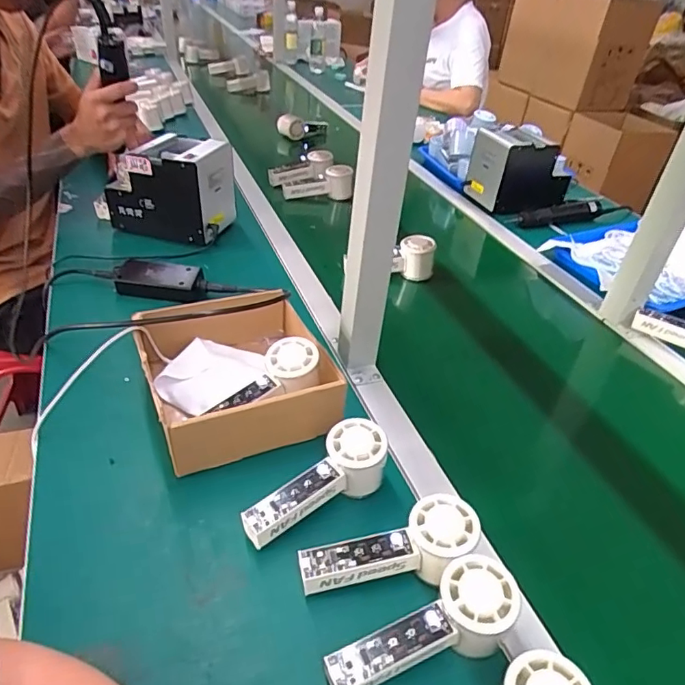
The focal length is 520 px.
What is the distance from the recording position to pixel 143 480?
515 millimetres

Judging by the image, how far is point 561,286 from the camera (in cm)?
91.8

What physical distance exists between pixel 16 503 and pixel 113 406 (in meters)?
0.457

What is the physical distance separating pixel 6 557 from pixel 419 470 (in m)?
0.797

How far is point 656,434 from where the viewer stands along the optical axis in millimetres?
815

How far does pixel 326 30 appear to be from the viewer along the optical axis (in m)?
2.084

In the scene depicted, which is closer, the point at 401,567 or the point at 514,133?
the point at 401,567

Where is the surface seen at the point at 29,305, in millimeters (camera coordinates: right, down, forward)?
(-601, -70, 1007)

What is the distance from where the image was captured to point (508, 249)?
1.054 meters

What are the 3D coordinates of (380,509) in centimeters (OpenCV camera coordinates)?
(3.7, 16.1, 50.7)

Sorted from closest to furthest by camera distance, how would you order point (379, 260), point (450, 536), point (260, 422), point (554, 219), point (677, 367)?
1. point (450, 536)
2. point (260, 422)
3. point (379, 260)
4. point (677, 367)
5. point (554, 219)

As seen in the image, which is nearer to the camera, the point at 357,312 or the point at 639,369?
the point at 357,312

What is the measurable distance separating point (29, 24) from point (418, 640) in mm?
1295

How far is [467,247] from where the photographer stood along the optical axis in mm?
1217

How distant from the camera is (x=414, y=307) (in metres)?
0.892

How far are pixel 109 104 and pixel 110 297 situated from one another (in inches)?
13.20

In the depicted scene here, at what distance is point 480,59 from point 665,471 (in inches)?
55.91

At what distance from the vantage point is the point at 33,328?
99.7cm

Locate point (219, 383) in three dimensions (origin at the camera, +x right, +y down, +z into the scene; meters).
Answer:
(-0.143, 0.048, 0.610)

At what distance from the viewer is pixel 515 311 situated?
102.2cm

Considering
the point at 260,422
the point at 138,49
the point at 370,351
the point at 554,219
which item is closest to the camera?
the point at 260,422

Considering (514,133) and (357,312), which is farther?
(514,133)

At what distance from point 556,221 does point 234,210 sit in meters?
0.654
